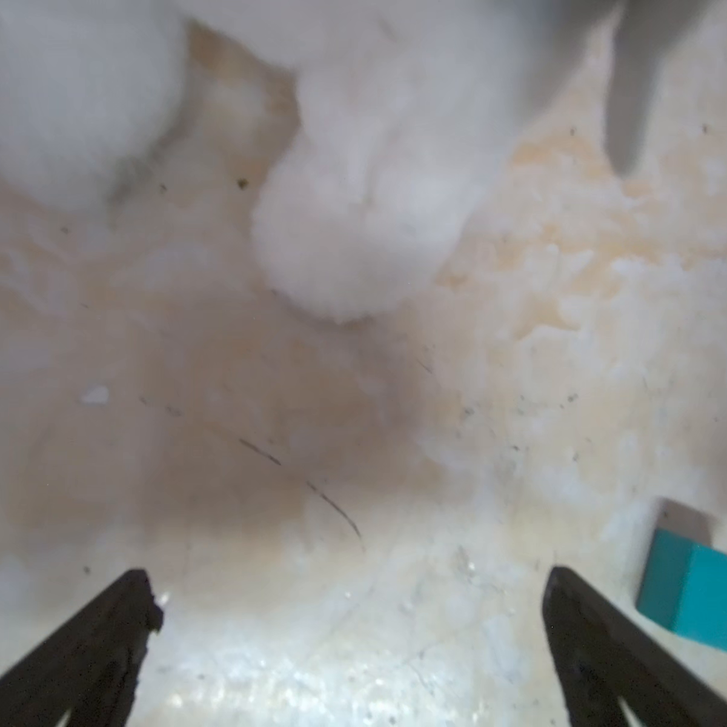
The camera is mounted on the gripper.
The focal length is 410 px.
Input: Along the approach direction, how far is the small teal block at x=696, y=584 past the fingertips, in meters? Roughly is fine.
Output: 0.03 m forward.
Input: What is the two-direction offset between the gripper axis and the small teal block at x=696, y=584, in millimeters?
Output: It's 121 mm right and 39 mm down.
